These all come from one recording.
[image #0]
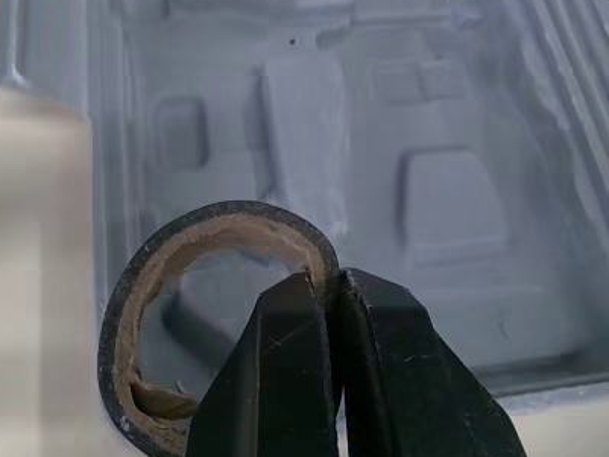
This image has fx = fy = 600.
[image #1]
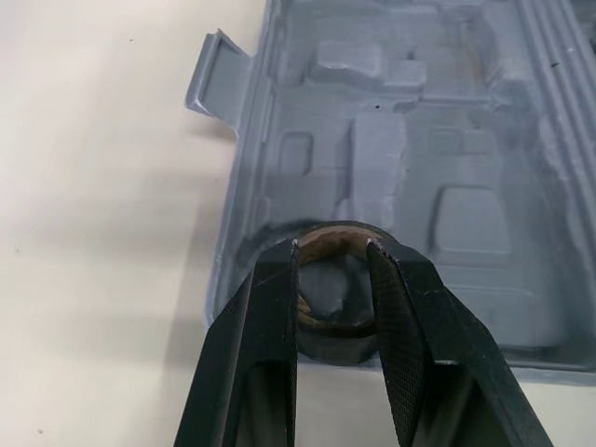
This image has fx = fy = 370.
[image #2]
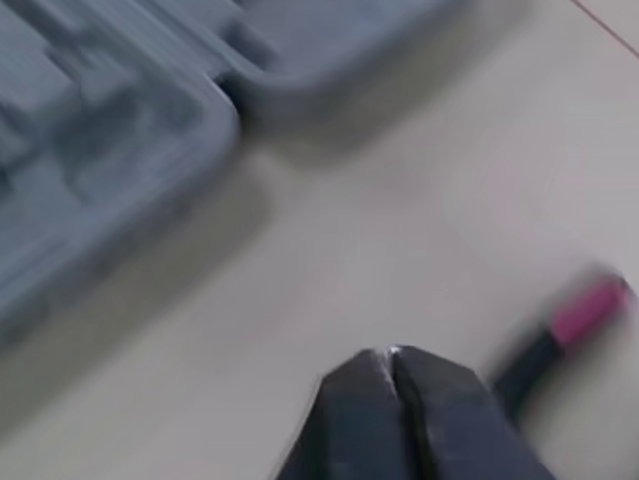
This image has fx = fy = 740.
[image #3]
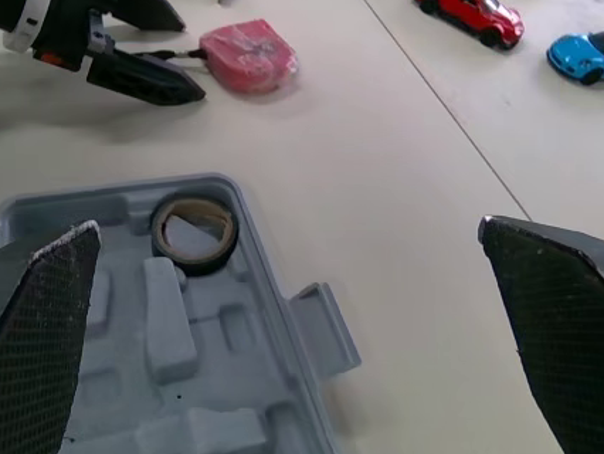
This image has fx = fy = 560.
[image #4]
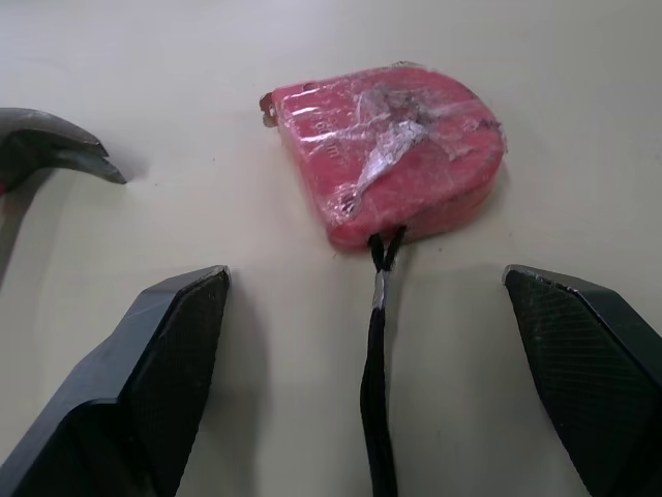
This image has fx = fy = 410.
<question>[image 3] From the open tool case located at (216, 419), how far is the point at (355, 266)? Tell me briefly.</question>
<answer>I get 11 centimetres.</answer>
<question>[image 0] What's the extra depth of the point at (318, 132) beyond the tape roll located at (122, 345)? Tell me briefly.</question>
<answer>About 7 centimetres.</answer>
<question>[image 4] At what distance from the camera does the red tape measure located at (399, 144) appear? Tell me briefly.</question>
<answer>It's about 11 centimetres away.</answer>
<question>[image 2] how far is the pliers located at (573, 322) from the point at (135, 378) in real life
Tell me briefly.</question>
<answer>Straight line: 10 centimetres.</answer>
